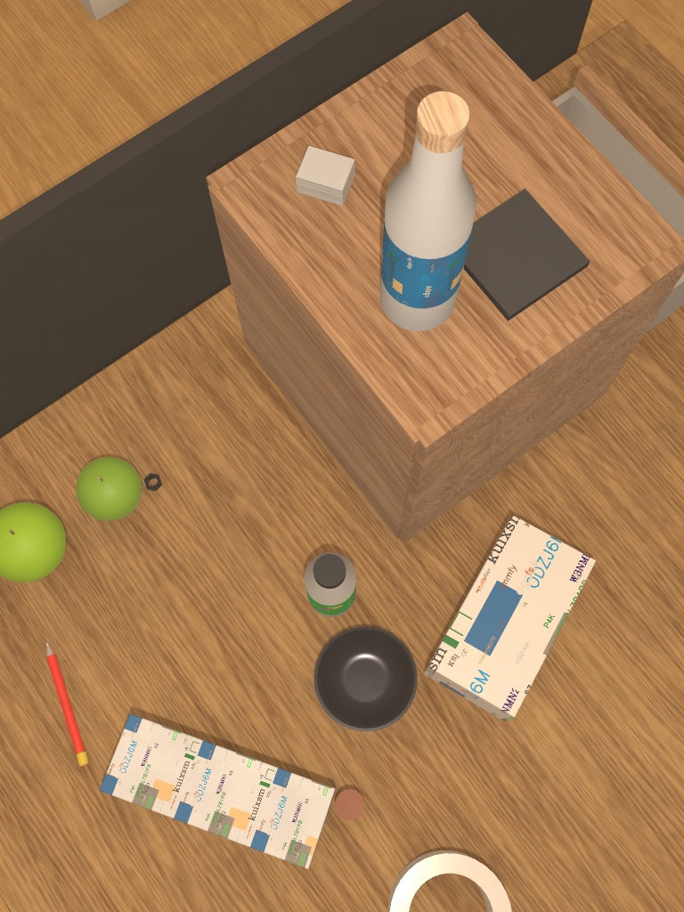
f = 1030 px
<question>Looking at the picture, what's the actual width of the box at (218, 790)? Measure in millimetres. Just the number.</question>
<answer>72</answer>
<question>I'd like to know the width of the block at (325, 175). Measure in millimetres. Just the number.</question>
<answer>43</answer>
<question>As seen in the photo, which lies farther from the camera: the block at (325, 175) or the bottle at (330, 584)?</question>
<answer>bottle</answer>
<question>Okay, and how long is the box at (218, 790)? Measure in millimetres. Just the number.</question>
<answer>201</answer>
